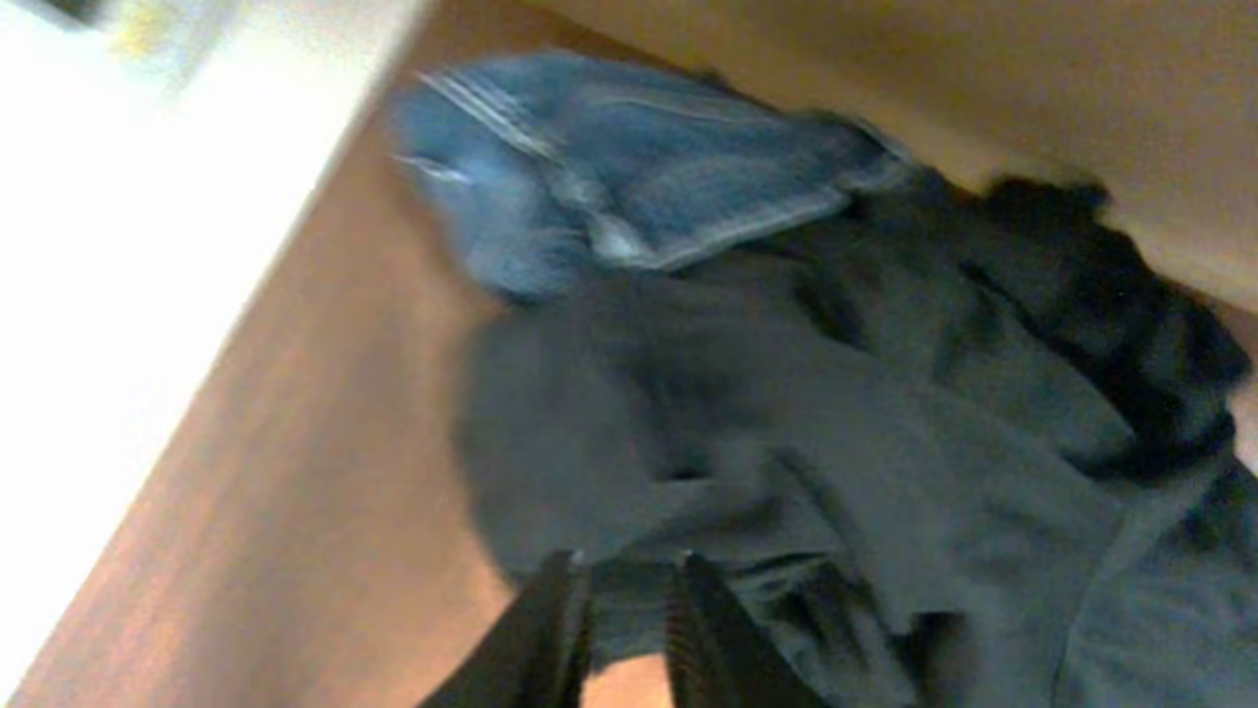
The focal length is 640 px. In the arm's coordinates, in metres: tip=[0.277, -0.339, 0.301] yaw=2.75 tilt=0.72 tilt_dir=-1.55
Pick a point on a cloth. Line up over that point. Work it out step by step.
Cloth: pixel (596, 164)
Where the gripper would land: (747, 536)
Error right in the image ≈ -0.065 m
Error up in the image ≈ 0.156 m
Image right, in the arm's axes = (cos(yaw), sin(yaw)) = (cos(2.75), sin(2.75)) = (-0.924, 0.382)
Image up, in the arm's axes = (-sin(yaw), cos(yaw)) = (-0.382, -0.924)
Move = error right × image right + error up × image up = -0.065 × (-0.924, 0.382) + 0.156 × (-0.382, -0.924) = (0.000, -0.169) m
Goal = tip + move = (0.277, -0.339) + (0.000, -0.169) = (0.277, -0.508) m
Length of the move = √(0.000² + (-0.169)²) = 0.169 m
Lined up before moving (within 0.02 m)? 0.169 ≥ 0.02, so no
